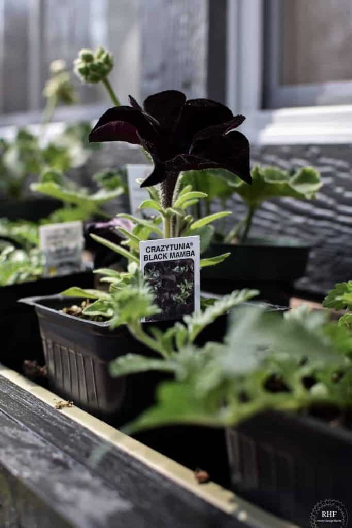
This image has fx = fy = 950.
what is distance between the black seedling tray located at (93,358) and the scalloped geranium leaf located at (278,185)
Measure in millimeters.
194 mm

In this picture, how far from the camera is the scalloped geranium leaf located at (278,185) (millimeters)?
600 mm

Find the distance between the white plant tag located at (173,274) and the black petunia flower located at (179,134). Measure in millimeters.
71 mm

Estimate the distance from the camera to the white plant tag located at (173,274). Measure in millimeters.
466 mm

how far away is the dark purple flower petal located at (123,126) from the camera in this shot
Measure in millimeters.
465 mm

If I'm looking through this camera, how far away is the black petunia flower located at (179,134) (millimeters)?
476 mm

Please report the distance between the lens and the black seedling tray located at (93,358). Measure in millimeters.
470 mm

